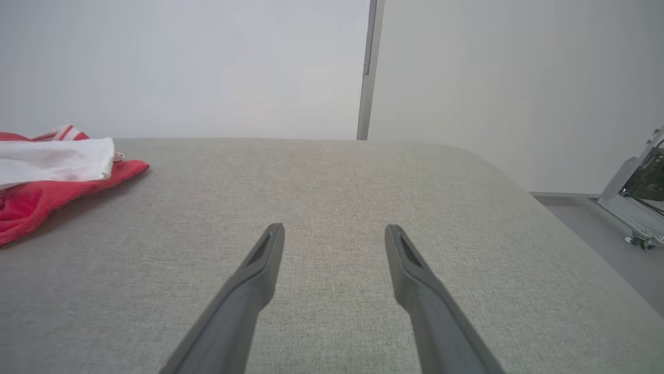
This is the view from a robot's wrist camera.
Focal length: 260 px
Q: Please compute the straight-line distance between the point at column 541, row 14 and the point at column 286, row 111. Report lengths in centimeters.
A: The real-world distance between the point at column 541, row 14 and the point at column 286, row 111 is approximately 67.6 cm.
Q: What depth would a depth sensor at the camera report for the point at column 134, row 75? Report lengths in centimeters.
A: Relative to the camera, the point at column 134, row 75 sits at a depth of 59.1 cm.
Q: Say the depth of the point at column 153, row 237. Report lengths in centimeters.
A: The camera is separated from the point at column 153, row 237 by 24.0 cm.
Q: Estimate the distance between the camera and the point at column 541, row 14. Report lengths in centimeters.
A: The estimated depth of the point at column 541, row 14 from the camera is 60.0 cm.
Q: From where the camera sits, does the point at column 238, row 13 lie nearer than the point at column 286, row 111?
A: Yes.
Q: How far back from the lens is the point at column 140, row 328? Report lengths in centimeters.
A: Judging by eye, the point at column 140, row 328 is 17.8 cm from the camera.
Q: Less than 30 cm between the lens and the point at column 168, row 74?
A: No.
